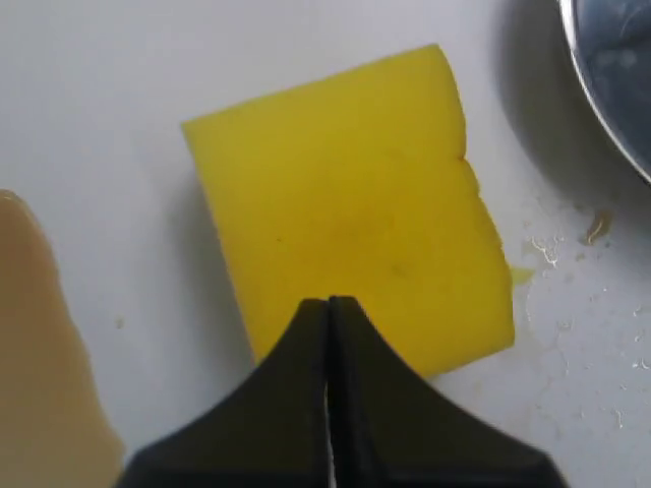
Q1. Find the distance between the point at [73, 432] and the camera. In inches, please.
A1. 9.7 inches

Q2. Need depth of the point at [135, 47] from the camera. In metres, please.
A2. 0.255 metres

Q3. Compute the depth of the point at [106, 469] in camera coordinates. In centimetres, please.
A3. 24.6 centimetres

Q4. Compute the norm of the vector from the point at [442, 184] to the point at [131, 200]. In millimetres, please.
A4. 154 millimetres

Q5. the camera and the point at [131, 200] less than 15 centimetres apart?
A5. No

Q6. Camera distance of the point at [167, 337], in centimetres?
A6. 25.0 centimetres

